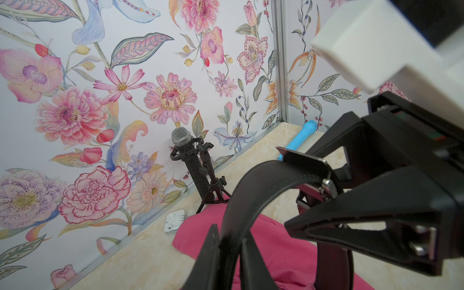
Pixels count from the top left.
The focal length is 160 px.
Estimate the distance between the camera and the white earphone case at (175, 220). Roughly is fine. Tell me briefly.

Its depth is about 46 centimeters.

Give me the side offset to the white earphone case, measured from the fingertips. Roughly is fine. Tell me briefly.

Something like 15 centimeters to the left.

